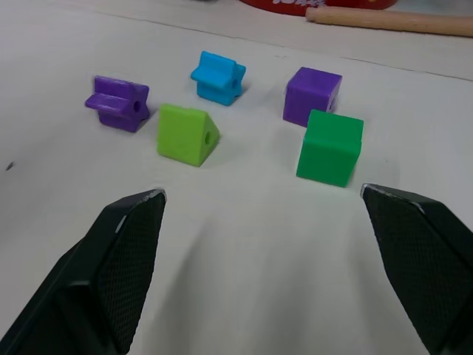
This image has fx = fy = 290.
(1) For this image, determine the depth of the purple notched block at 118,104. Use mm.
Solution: 189 mm.
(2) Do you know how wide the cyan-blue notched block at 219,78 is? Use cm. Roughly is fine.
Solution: 4 cm.
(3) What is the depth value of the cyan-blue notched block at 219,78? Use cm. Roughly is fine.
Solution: 20 cm.
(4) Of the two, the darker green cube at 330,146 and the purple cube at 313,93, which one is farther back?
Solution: The purple cube.
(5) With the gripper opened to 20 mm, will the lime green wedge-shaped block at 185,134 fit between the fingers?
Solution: No.
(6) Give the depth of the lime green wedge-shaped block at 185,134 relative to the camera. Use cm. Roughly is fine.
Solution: 17 cm.
